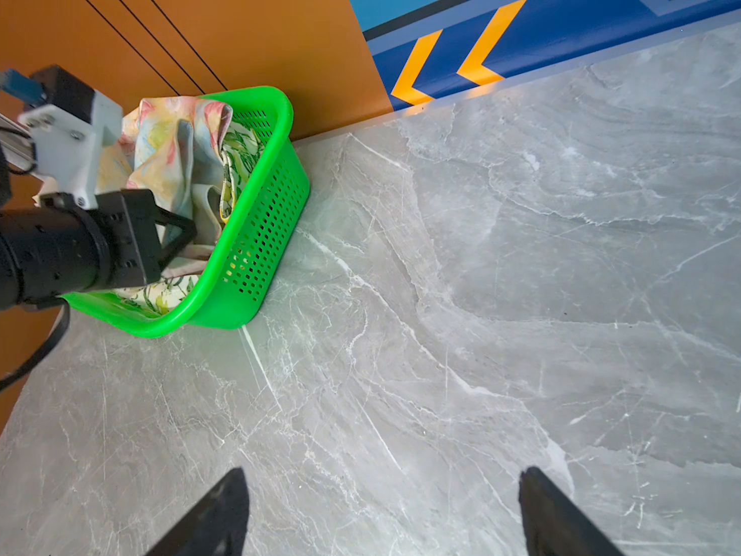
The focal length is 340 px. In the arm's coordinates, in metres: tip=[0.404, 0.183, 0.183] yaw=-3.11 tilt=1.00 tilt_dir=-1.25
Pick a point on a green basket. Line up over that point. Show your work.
Green basket: pixel (221, 304)
Going straight down, the gripper lands at: (478, 478)
Offset right in the picture ≈ -0.212 m
Offset up in the picture ≈ 0.139 m
Picture right, in the arm's axes = (cos(yaw), sin(yaw)) = (cos(-3.11), sin(-3.11)) = (-1.000, -0.032)
Picture up, in the arm's axes = (-sin(yaw), cos(yaw)) = (0.032, -1.000)
Move = offset right * picture right + offset up * picture up = -0.212 * (-1.000, -0.032) + 0.139 * (0.032, -1.000) = (0.216, -0.132) m
Target = tip + move = (0.404, 0.183) + (0.216, -0.132) = (0.620, 0.051) m
Distance to move = sqrt(0.216^2 + (-0.132)^2) = 0.253 m
Lined up to begin with (within 0.02 m)? 0.253 >= 0.02, so no
